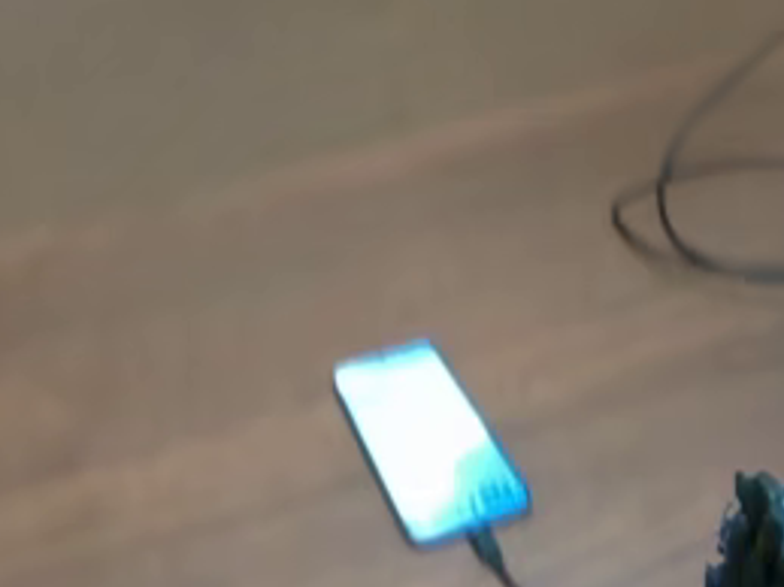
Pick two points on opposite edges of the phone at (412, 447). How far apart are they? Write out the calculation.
True span ~ 7.2 cm
Edge pixels: (374, 466), (475, 418)
Apparent span = sqrt((475 - 374)**2 + (466 - 418)**2) = 112 px
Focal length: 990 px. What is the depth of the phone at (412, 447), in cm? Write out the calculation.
Distance = focal length * true span / apparent span = 990 * 7.2 / 112 = 63.6 cm
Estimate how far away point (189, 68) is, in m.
0.951
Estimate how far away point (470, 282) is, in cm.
76.6
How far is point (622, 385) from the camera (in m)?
0.635
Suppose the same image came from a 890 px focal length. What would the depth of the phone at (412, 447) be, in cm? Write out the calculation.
Distance = focal length * true span / apparent span = 890 * 7.2 / 112 = 57.2 cm
